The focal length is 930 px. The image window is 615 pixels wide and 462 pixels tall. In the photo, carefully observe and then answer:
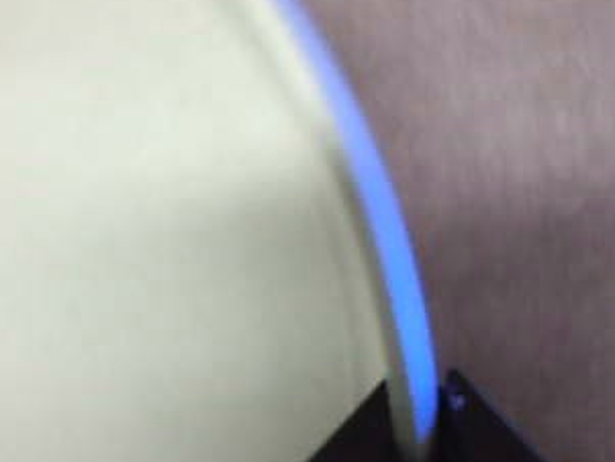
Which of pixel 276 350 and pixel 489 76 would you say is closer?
pixel 276 350

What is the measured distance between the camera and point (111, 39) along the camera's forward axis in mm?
163

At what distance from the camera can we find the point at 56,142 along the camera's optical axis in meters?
0.18

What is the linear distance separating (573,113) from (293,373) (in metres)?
0.12

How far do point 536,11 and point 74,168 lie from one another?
0.14 metres

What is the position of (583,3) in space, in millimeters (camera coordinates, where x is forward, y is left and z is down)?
(240, -73, -61)

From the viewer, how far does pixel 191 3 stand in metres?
0.15

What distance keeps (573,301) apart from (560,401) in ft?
0.08

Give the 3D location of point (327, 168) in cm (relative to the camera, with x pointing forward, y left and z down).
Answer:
(14.2, -0.3, -1.0)

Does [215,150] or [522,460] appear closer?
[522,460]

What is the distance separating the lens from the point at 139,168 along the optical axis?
6.58 inches

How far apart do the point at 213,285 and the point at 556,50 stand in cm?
12.9

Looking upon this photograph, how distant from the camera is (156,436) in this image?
0.18 metres

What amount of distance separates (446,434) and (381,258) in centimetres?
3.7

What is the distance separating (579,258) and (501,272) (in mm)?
22

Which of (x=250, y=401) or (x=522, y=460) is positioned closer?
(x=522, y=460)

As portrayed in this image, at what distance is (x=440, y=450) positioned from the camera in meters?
0.11

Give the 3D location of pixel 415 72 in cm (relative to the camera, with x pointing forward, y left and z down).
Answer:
(27.0, -3.2, -4.7)

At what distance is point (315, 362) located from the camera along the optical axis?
0.487 feet

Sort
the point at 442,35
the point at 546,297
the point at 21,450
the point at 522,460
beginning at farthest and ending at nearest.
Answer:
1. the point at 442,35
2. the point at 546,297
3. the point at 21,450
4. the point at 522,460

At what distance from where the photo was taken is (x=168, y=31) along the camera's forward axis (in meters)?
0.15

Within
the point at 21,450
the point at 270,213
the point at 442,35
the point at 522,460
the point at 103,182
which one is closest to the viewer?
the point at 522,460

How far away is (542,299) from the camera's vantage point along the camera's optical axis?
235mm
